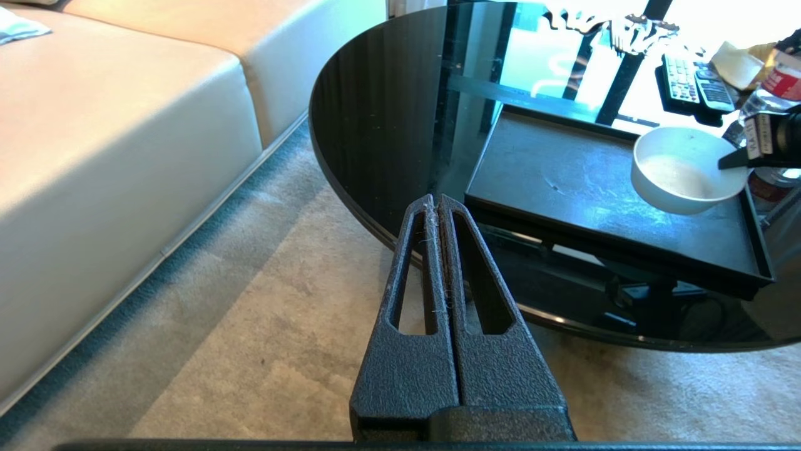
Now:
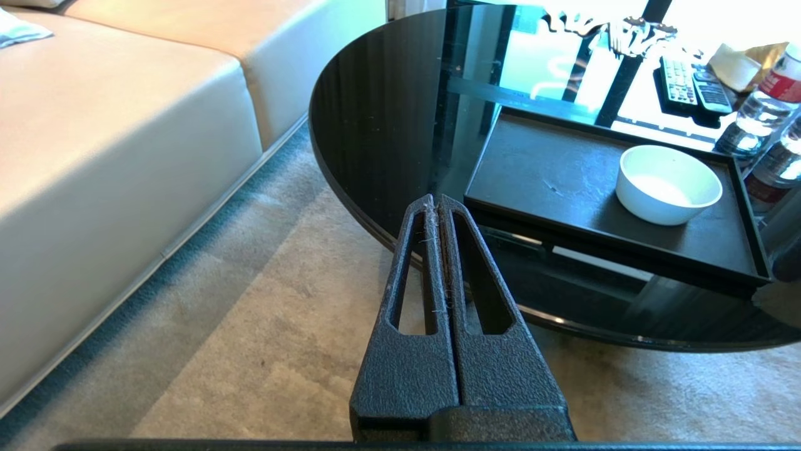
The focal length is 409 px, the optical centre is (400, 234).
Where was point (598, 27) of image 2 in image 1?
[600, 25]
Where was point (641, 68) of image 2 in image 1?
[643, 66]
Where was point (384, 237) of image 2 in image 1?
[384, 235]
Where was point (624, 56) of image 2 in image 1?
[626, 54]
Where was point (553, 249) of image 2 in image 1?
[554, 248]
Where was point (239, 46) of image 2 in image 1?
[238, 43]
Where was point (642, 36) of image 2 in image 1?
[644, 34]
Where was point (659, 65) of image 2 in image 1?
[661, 63]
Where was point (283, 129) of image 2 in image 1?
[283, 127]
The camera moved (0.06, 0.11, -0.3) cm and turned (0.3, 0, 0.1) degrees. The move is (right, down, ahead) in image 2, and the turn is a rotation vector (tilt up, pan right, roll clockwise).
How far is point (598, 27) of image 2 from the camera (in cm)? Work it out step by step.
In image 1: (600, 25)
Lens distortion: small
Corrected for the turn = (600, 25) rotated by (-0.3, 0, -0.1) degrees = (599, 27)
Parallax in x = 599 − 598 = 1 px, too small to triangulate
Estimated depth ≈ 95.9 cm
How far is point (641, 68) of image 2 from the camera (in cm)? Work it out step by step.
In image 1: (643, 66)
Lens distortion: small
Corrected for the turn = (643, 66) rotated by (-0.3, 0, -0.1) degrees = (642, 68)
Parallax in x = 642 − 641 = 1 px, too small to triangulate
Estimated depth ≈ 82.6 cm
